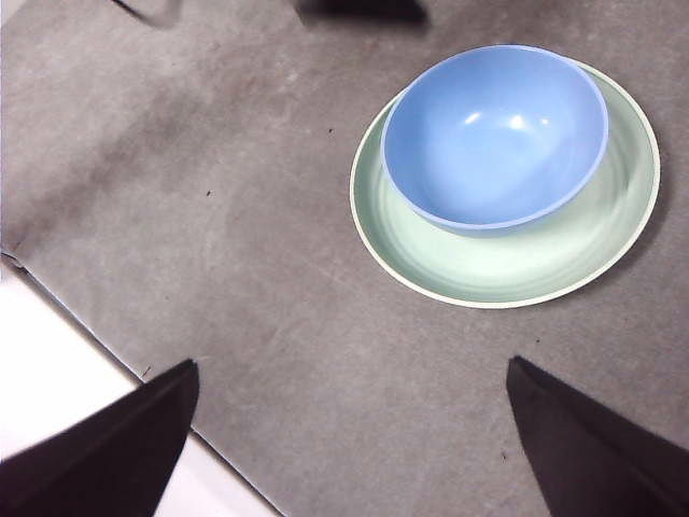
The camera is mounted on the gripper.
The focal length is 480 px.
Give the sideways, vertical and forward/back distances from the fingertips to the bowl near (495, 134).
[1] right 107mm, up 26mm and forward 270mm
[2] right 107mm, down 26mm and forward 270mm
[3] left 107mm, down 26mm and forward 270mm
[4] left 107mm, up 26mm and forward 270mm
1
I need to know whether the plate near (517, 264) is less than 400mm from the hand's fingertips.
[1] No
[2] Yes
2
